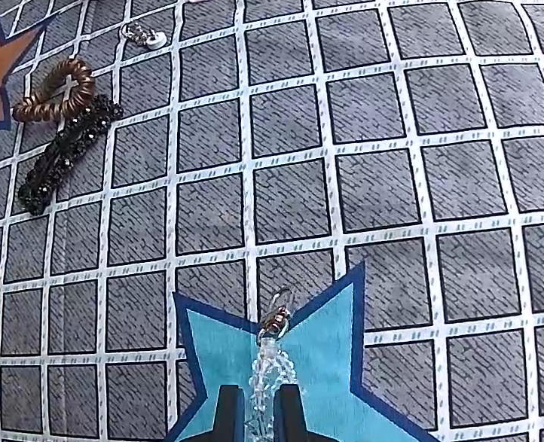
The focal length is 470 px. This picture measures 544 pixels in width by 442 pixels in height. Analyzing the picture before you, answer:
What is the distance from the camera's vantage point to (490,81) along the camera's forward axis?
20.8cm

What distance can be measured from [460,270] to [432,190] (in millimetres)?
37

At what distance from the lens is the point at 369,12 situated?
0.769 ft

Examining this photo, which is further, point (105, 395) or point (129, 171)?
point (129, 171)

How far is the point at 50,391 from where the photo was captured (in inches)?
8.42

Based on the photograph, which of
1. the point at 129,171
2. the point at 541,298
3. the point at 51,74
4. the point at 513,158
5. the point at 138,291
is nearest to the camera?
the point at 541,298

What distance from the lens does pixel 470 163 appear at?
0.197 metres

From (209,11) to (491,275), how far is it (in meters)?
0.217

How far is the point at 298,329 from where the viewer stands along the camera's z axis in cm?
19.3

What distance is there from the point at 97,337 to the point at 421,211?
16.6cm

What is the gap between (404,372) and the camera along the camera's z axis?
0.177 meters

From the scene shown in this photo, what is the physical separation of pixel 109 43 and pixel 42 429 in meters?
0.242

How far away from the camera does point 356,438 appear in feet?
0.566

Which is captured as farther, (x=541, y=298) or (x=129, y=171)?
(x=129, y=171)

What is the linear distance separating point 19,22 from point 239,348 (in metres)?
0.329

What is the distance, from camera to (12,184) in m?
0.266

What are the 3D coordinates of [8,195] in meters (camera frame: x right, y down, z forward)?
(-0.168, -0.021, 0.265)

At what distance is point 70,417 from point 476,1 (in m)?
0.313

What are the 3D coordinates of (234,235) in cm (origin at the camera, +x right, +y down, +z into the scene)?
(-1.7, 0.7, 21.4)

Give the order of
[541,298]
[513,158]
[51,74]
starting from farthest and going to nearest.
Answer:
[51,74] > [513,158] > [541,298]

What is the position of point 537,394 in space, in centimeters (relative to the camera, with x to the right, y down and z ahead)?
(11.1, 6.8, 15.9)

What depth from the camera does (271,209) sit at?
213 millimetres

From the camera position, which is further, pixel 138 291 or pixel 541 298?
pixel 138 291
